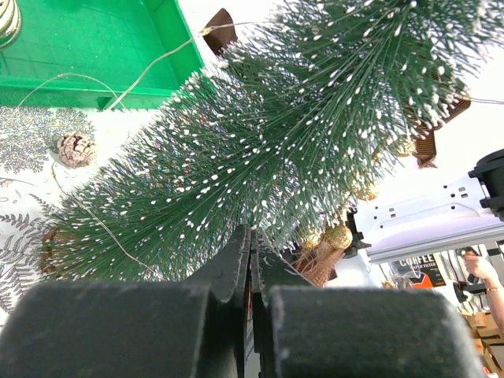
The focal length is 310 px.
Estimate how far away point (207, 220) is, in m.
0.172
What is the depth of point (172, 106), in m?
0.169
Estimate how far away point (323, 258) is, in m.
0.594
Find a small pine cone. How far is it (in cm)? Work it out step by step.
Position in the image: (75, 146)
Endpoints: (75, 132), (79, 167)
Size in pixels = √((79 - 75)² + (167 - 132)²) = 35 px
True size ≈ 4.1 cm
Distance = focal length · true size / size in pixels = 310 · 4.1 / 35 = 36.3 cm
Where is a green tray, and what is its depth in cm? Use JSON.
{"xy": [104, 39], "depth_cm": 44.3}
